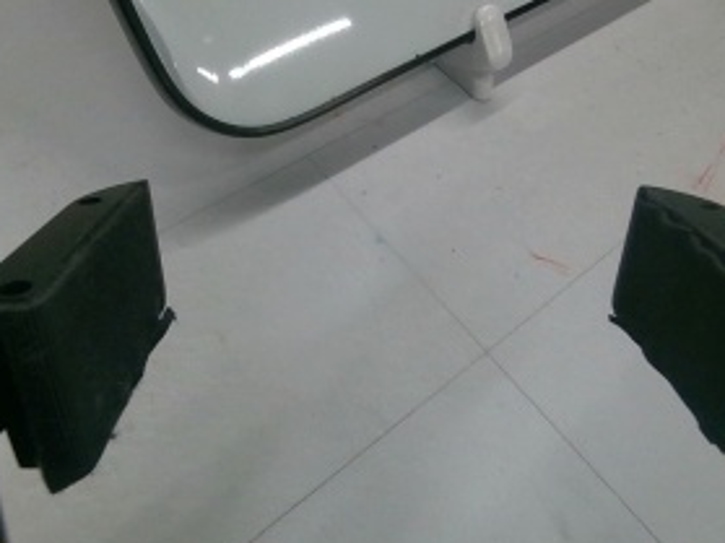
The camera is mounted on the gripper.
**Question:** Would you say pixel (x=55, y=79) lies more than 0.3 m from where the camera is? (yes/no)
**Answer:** No.

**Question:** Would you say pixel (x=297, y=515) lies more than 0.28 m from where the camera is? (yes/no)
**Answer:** No.

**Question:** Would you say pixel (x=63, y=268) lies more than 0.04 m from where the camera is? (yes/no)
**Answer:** Yes.

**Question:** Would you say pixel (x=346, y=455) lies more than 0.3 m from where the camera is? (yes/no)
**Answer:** No.

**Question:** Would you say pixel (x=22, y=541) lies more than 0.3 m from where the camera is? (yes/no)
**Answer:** No.

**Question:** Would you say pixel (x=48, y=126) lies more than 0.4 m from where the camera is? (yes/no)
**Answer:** No.

